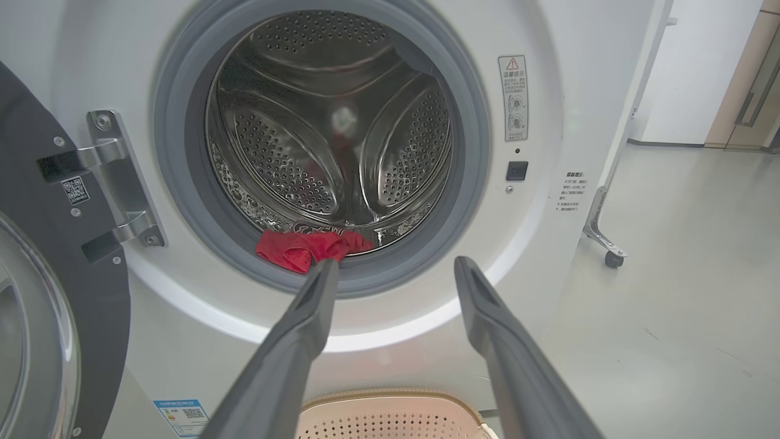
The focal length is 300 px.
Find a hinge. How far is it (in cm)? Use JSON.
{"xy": [106, 157], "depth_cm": 26.0}
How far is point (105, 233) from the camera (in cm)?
26.1
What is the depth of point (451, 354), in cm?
45.0
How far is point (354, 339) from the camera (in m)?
0.42
